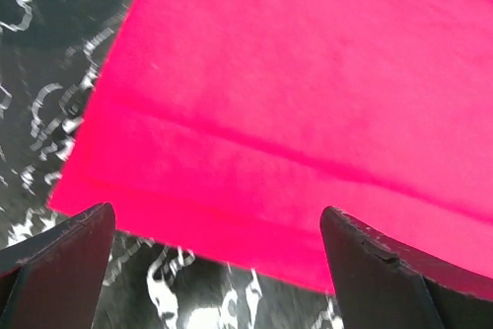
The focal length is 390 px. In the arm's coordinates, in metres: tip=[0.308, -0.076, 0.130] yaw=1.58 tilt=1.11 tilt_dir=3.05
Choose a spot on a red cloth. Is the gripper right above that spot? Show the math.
Red cloth: at (294, 72)
Going straight down, the gripper lands at: (182, 237)
Offset right in the image ≈ 0.084 m
Offset up in the image ≈ 0.132 m
Image right, in the arm's axes = (cos(yaw), sin(yaw)) = (cos(1.58), sin(1.58)) = (-0.009, 1.000)
Image up, in the arm's axes = (-sin(yaw), cos(yaw)) = (-1.000, -0.009)
Move = offset right * image right + offset up * image up = 0.084 * (-0.009, 1.000) + 0.132 * (-1.000, -0.009) = (-0.133, 0.083) m
Target = tip + move = (0.308, -0.076) + (-0.133, 0.083) = (0.175, 0.007) m
Distance to move = sqrt((-0.133)^2 + 0.083^2) = 0.157 m
Lined up (within 0.02 m)? 0.157 >= 0.02, so no
